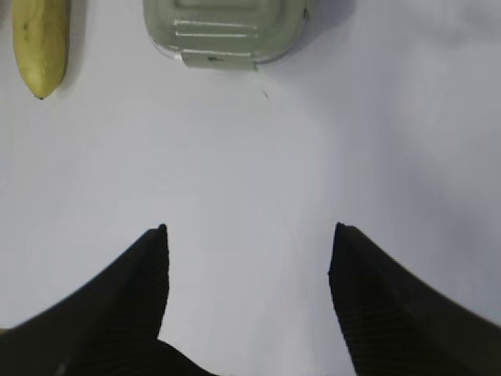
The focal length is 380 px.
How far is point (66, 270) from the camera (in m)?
0.308
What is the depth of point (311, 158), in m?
0.269
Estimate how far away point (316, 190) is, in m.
0.268
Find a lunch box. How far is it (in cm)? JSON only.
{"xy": [223, 27], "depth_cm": 22.5}
